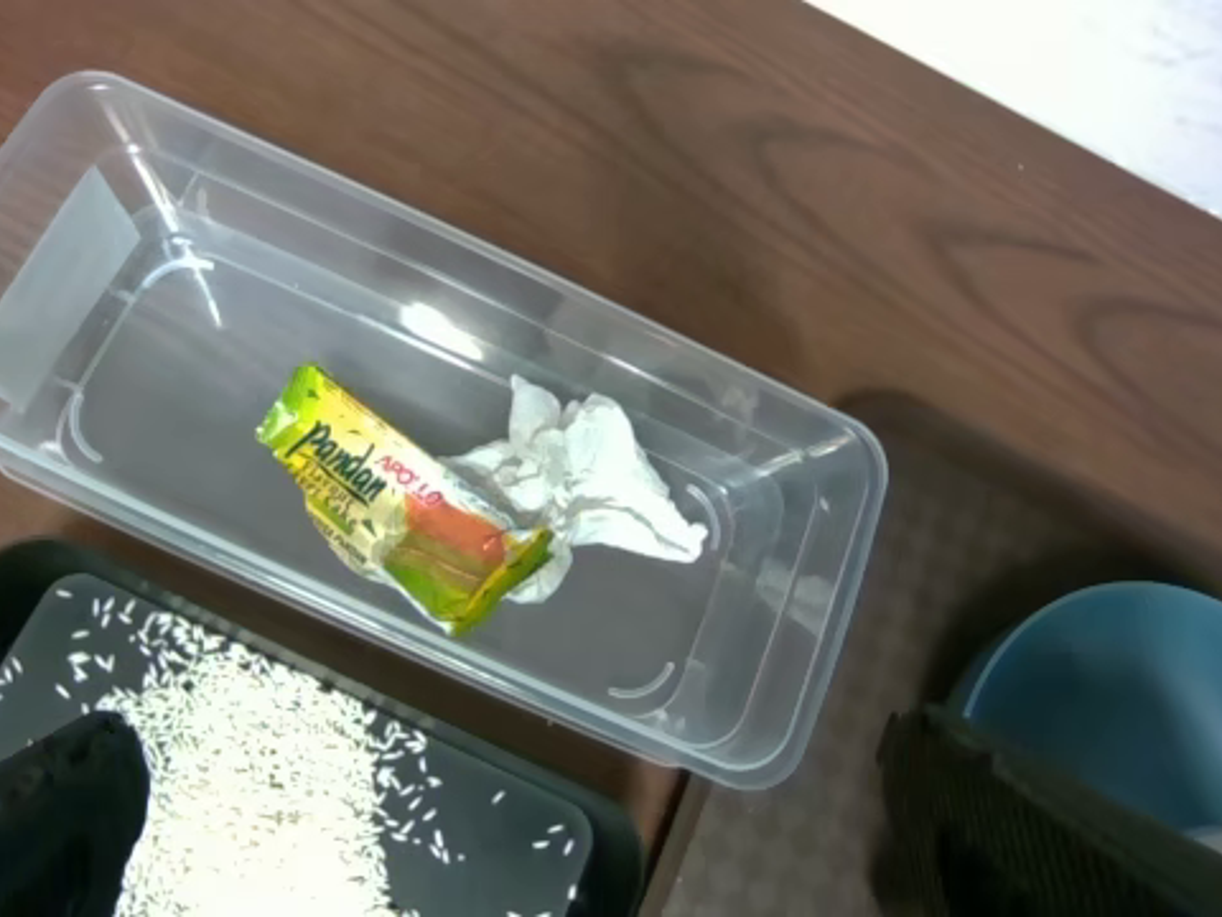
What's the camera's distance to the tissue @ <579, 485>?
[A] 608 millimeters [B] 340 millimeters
B
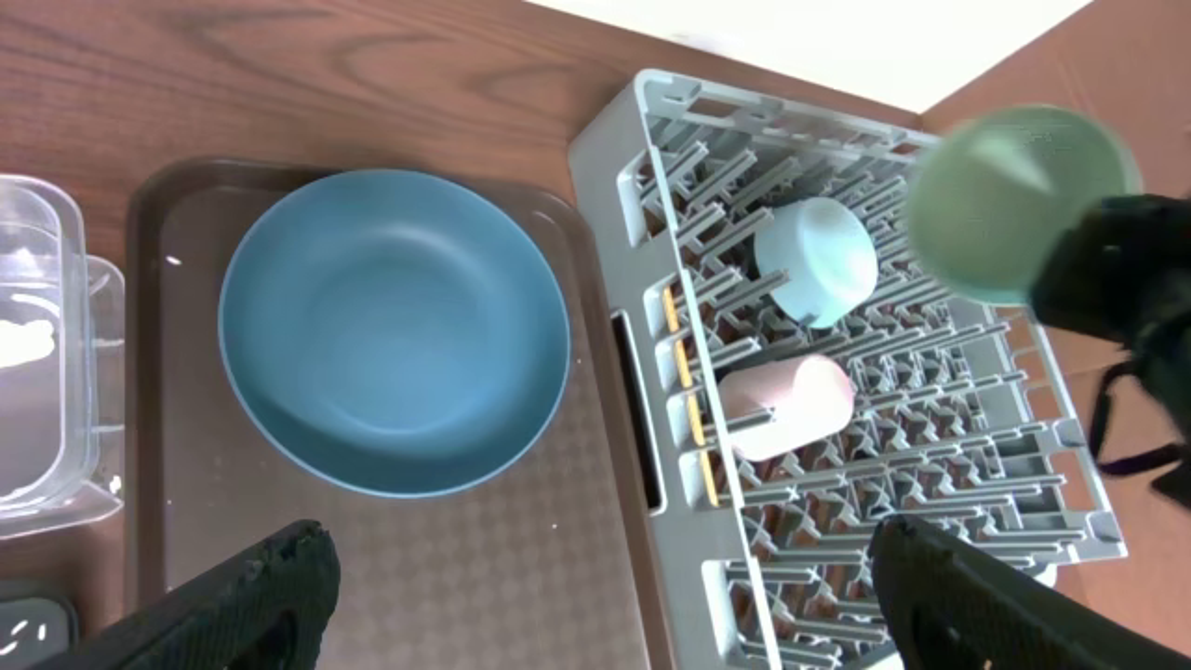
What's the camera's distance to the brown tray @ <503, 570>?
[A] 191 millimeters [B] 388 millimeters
B
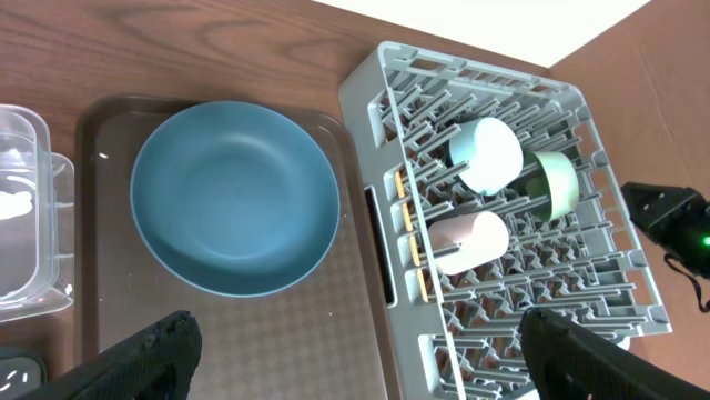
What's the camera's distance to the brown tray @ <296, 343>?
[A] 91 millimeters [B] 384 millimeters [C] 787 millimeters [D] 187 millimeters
B
